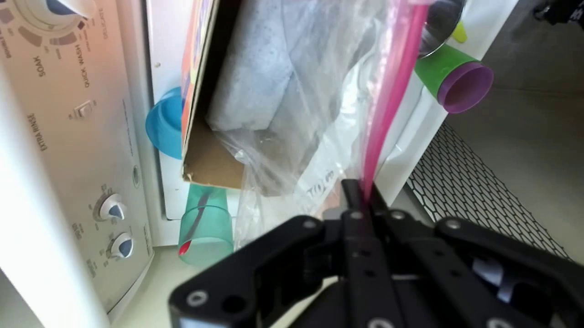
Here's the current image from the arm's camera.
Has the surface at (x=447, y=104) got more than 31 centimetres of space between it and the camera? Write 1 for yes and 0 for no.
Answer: 1
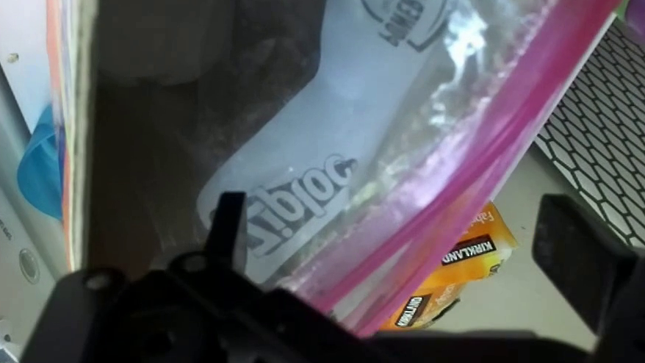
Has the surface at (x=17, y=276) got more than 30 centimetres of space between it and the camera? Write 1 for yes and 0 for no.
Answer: 1
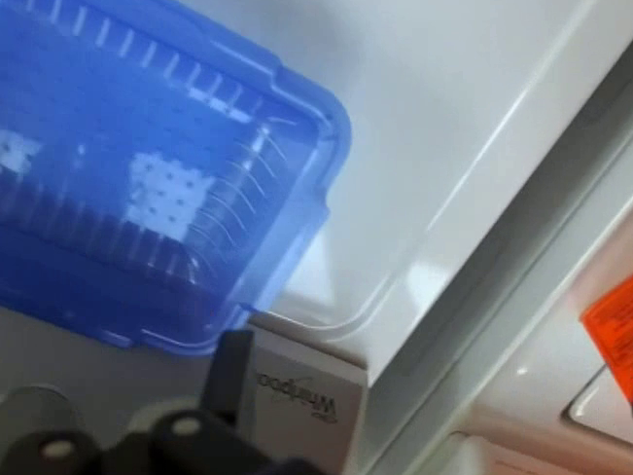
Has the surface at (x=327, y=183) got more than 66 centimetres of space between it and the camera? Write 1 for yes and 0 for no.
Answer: 0
